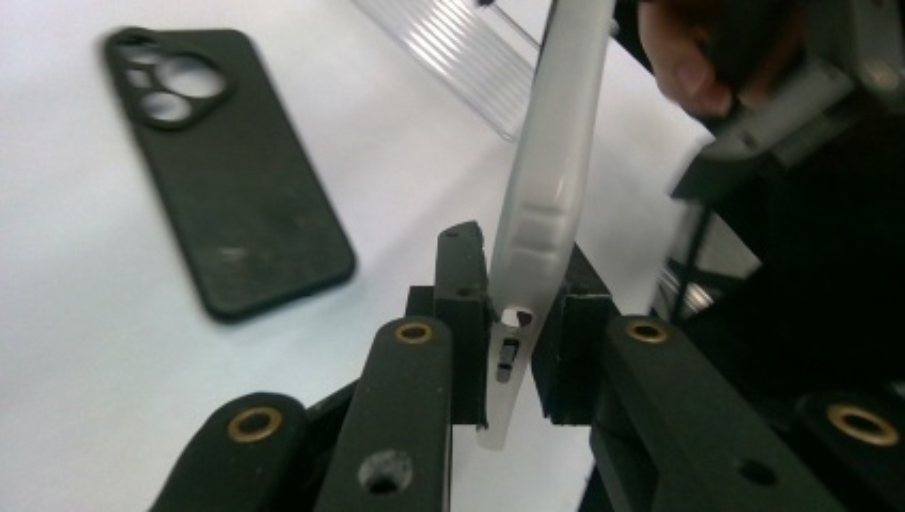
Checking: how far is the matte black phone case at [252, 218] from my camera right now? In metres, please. 0.229 m
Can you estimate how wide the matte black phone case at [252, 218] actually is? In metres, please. 0.073 m
